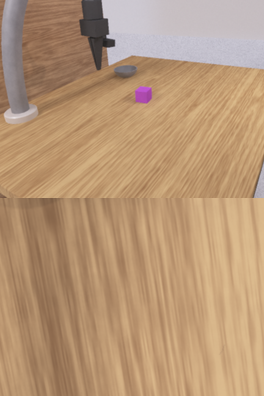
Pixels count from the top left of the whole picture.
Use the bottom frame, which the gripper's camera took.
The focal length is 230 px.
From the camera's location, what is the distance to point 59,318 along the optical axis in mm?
139

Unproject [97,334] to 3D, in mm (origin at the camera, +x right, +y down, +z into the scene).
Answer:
(-22, 23, 142)

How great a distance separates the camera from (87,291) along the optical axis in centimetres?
13.9

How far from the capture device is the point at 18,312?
0.138m

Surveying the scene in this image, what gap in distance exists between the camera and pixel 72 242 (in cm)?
13.6

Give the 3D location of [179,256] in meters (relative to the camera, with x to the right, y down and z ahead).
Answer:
(0.028, -0.024, 0.140)

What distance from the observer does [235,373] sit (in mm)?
149

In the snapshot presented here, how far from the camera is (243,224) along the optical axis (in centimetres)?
14.0

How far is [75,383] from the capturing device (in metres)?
0.144

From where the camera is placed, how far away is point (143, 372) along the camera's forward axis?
14.5 cm

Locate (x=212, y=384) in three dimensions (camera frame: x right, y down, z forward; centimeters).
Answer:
(4.9, 5.4, 14.9)

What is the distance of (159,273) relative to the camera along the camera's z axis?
5.52 inches
